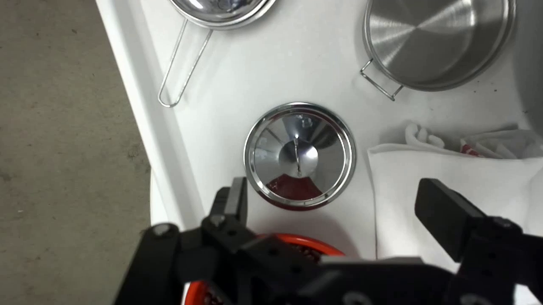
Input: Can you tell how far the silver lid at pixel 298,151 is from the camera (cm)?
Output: around 27.7 centimetres
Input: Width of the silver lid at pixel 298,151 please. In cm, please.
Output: around 9.8 centimetres
